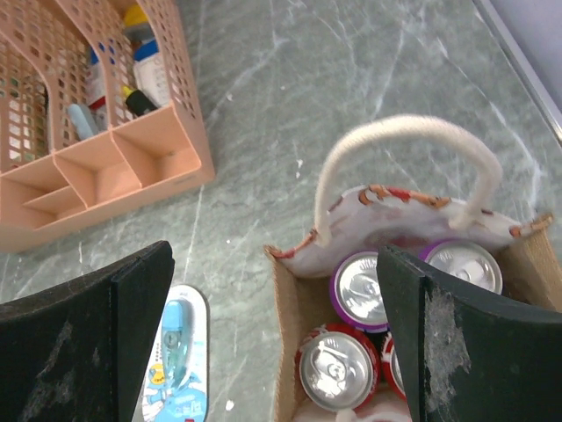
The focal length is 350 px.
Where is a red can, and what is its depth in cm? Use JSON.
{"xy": [391, 369], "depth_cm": 24.5}
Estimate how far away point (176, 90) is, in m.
0.424
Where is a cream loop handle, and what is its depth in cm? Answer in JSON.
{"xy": [405, 127], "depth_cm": 15.3}
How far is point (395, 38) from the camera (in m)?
0.450
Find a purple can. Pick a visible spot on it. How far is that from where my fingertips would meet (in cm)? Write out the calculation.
Where the fingertips would meet: at (280, 247), depth ~ 14.9 cm
Purple can: at (356, 296), depth ~ 26.5 cm
Forward = object depth - fingertip depth = 26.5 - 14.9 = 11.6 cm
Right of the fingertips ~ 5.6 cm
Down from the fingertips ~ 5.1 cm
Distance = sqrt(forward**2 + right**2 + down**2) = sqrt(11.6**2 + 5.6**2 + 5.1**2) = 13.9 cm
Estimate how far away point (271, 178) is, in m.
0.435
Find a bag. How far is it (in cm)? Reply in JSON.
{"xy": [373, 215], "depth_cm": 29.5}
